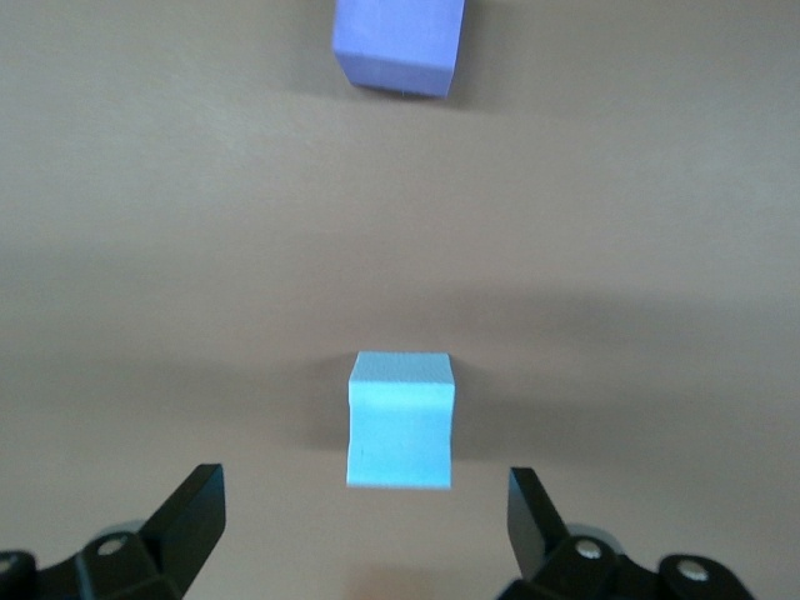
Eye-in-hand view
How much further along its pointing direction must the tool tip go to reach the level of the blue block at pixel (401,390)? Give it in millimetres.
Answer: 102 millimeters
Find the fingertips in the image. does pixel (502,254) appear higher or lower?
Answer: higher
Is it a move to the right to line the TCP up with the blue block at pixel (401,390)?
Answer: yes
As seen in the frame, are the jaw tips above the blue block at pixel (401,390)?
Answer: no
